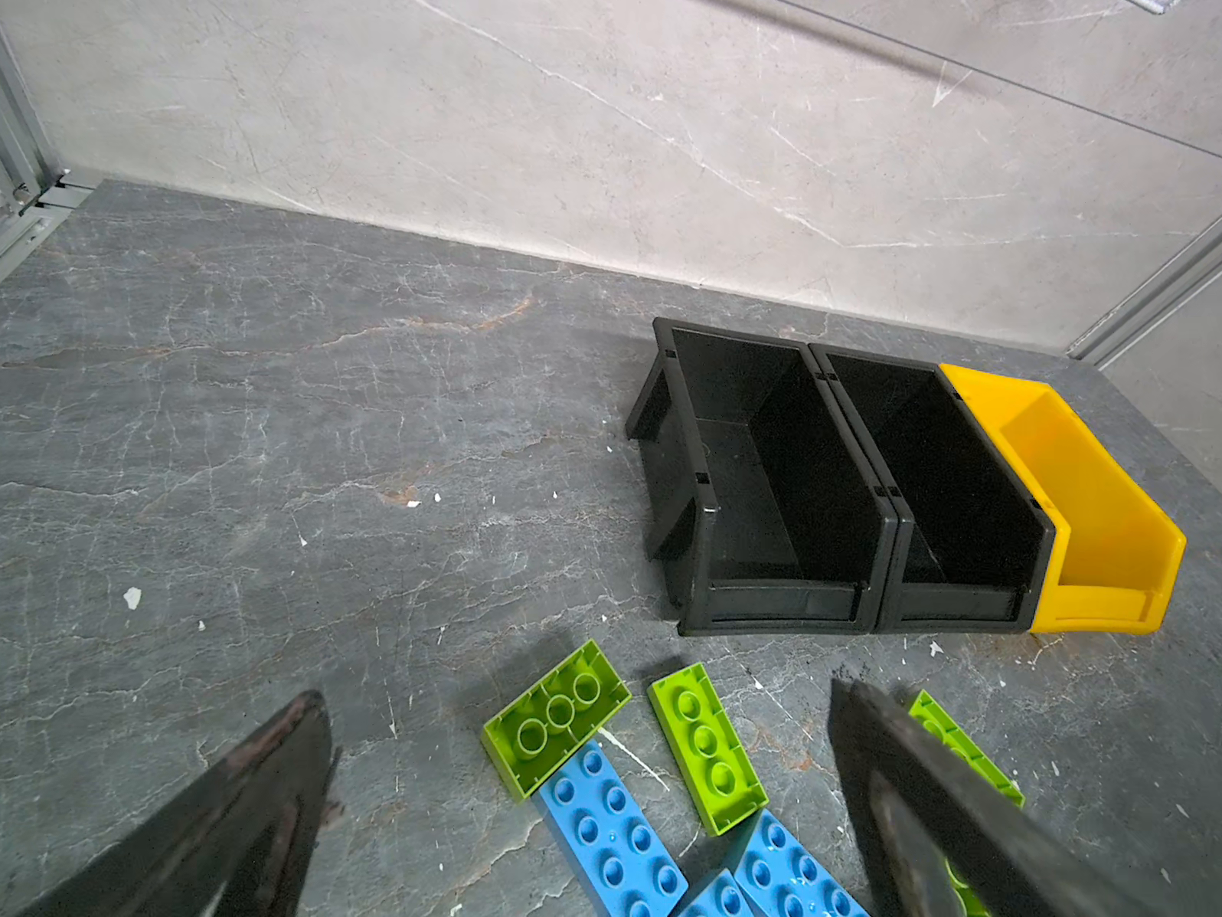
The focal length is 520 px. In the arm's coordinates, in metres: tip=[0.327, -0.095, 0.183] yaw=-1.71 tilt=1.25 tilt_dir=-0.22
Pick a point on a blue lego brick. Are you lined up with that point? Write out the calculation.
Blue lego brick: at (622, 861)
Going straight down, the gripper lands at: (487, 868)
Offset right in the picture ≈ 0.052 m
Offset up in the picture ≈ 0.001 m
Picture right, in the arm's axes = (cos(yaw), sin(yaw)) = (cos(-1.71), sin(-1.71)) = (-0.139, -0.990)
Picture up, in the arm's axes = (-sin(yaw), cos(yaw)) = (0.990, -0.139)
Move = offset right × picture right + offset up × picture up = 0.052 × (-0.139, -0.990) + 0.001 × (0.990, -0.139) = (-0.006, -0.052) m
Goal = tip + move = (0.327, -0.095) + (-0.006, -0.052) = (0.321, -0.147) m
Distance to move = √((-0.006)² + (-0.052)²) = 0.052 m
Lined up (within 0.02 m)? 0.052 ≥ 0.02, so no
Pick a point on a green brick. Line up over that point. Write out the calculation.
Green brick: at (713, 761)
Going straight down, the gripper lands at: (487, 868)
Offset right in the picture ≈ 0.104 m
Offset up in the picture ≈ 0.039 m
Picture right, in the arm's axes = (cos(yaw), sin(yaw)) = (cos(-1.71), sin(-1.71)) = (-0.139, -0.990)
Picture up, in the arm's axes = (-sin(yaw), cos(yaw)) = (0.990, -0.139)
Move = offset right × picture right + offset up × picture up = 0.104 × (-0.139, -0.990) + 0.039 × (0.990, -0.139) = (0.024, -0.108) m
Goal = tip + move = (0.327, -0.095) + (0.024, -0.108) = (0.351, -0.203) m
Distance to move = √(0.024² + (-0.108)²) = 0.111 m
Lined up to begin with (within 0.02 m)? 0.111 ≥ 0.02, so no
